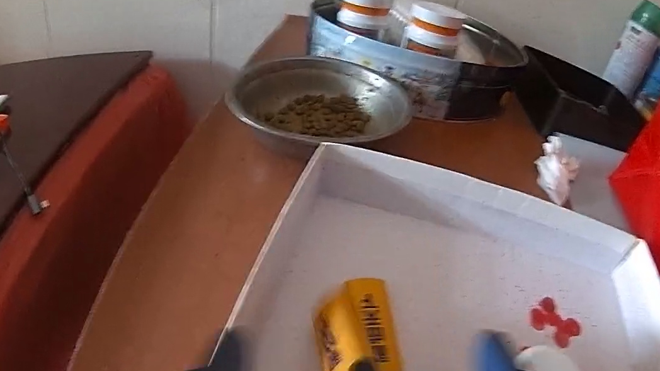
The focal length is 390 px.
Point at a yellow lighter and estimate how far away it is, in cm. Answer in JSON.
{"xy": [362, 352], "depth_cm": 17.5}
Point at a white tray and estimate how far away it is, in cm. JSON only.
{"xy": [466, 189], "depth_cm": 24.5}
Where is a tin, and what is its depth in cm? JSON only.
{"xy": [385, 62], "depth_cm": 32.7}
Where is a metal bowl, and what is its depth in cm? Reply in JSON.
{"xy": [317, 104], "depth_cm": 34.1}
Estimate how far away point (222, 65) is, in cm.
60.0
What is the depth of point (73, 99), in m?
0.428
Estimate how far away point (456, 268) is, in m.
0.240
